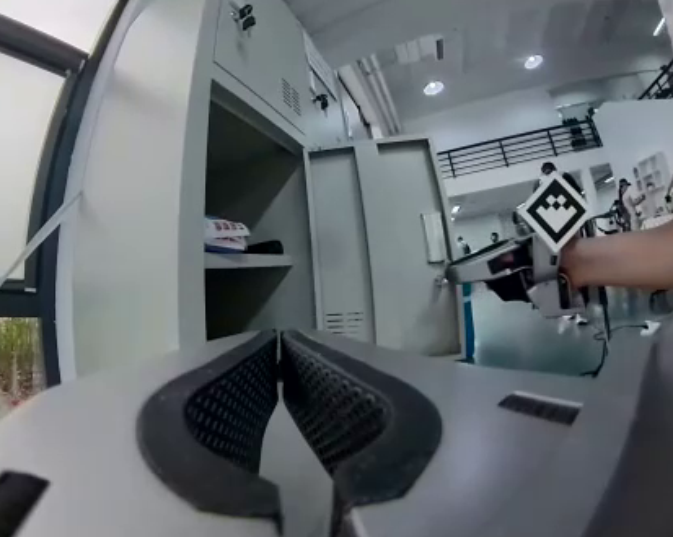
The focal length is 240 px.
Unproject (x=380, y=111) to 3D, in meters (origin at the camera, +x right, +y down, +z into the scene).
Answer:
(1.325, -3.976, 5.646)

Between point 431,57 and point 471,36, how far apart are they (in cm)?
89.5

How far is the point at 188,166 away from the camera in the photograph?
189 millimetres

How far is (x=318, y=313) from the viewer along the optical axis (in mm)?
446

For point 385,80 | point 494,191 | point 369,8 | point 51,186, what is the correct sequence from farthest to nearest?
point 494,191, point 385,80, point 369,8, point 51,186

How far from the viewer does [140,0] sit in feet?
1.051

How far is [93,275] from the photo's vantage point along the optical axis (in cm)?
27.1

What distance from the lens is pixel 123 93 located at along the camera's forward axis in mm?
265

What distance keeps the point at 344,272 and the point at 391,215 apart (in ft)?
0.444

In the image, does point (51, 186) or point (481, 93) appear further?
point (481, 93)

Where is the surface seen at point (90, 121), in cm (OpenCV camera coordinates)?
(-62.0, -35.5, 35.0)

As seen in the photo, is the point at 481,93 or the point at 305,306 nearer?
the point at 305,306

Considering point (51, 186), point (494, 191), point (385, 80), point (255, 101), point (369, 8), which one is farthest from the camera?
point (494, 191)

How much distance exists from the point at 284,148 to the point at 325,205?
14.3 centimetres

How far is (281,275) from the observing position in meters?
0.485

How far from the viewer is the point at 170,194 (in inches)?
7.40

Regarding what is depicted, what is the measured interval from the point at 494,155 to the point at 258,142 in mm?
6898

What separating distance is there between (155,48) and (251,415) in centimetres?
50.4

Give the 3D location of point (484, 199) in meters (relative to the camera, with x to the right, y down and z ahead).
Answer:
(3.591, -1.475, 5.549)

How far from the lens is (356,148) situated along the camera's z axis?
0.439 m

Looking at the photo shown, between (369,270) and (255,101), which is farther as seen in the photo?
(369,270)

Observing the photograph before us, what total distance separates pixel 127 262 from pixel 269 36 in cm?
48.7

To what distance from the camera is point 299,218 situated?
0.468 m
